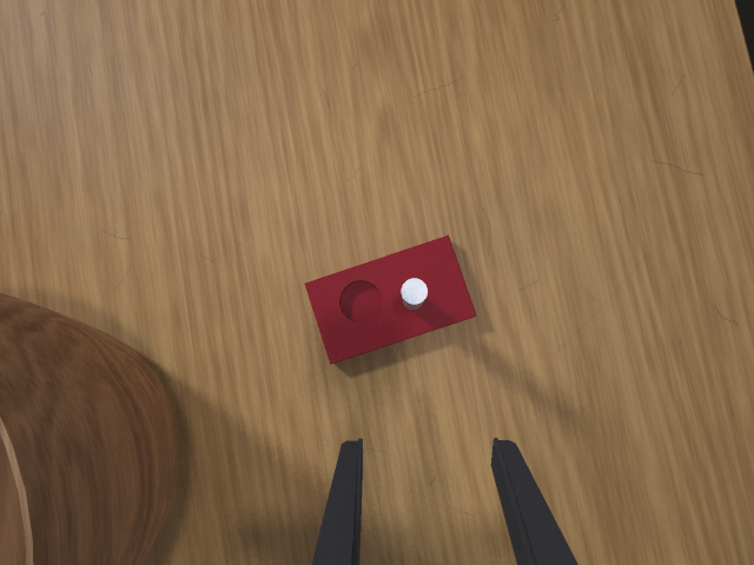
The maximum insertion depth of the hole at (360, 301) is 0.006 m.
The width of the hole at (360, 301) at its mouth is 0.022 m.
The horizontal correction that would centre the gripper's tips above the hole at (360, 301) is 0.048 m.
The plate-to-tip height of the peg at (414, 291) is 0.069 m.
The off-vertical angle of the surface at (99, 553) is 6°.
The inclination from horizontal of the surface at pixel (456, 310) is 0°.
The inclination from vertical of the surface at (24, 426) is 3°.
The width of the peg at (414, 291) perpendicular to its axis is 0.010 m.
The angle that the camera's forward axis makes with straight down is 6°.
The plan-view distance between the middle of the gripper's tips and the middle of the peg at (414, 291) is 0.040 m.
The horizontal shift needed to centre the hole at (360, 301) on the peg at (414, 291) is 0.027 m.
